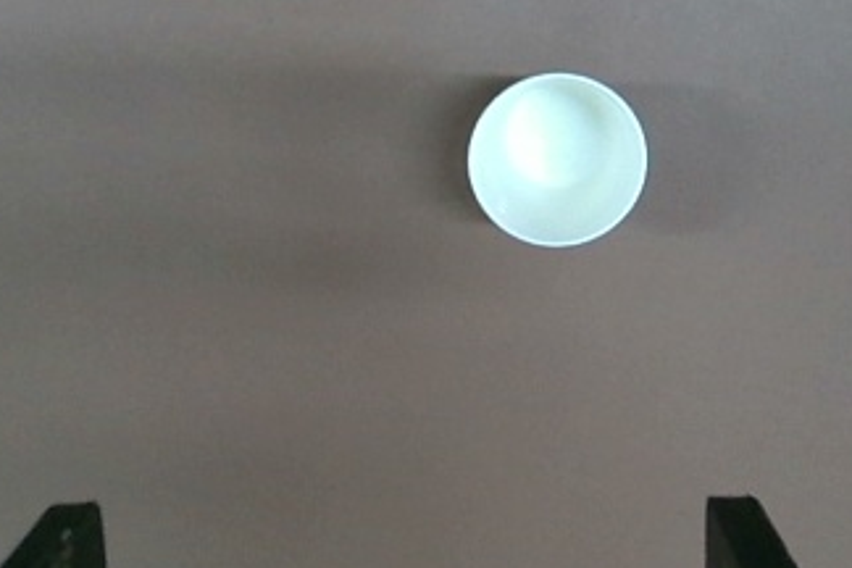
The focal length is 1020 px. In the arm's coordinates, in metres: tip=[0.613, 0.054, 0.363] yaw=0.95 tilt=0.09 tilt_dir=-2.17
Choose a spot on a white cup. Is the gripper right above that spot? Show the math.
White cup: at (556, 159)
Going straight down, the gripper lands at: (505, 191)
Offset right in the picture ≈ 0.023 m
Offset up in the picture ≈ 0.009 m
Picture right, in the arm's axes = (cos(yaw), sin(yaw)) = (cos(0.95), sin(0.95)) = (0.582, 0.813)
Picture up, in the arm's axes = (-sin(yaw), cos(yaw)) = (-0.813, 0.582)
Move = offset right · picture right + offset up · picture up = 0.023 · (0.582, 0.813) + 0.009 · (-0.813, 0.582) = (0.006, 0.024) m
Target = tip + move = (0.613, 0.054) + (0.006, 0.024) = (0.619, 0.078) m
Distance to move = √(0.006² + 0.024²) = 0.025 m
Lined up (within 0.02 m)? 0.025 ≥ 0.02, so no
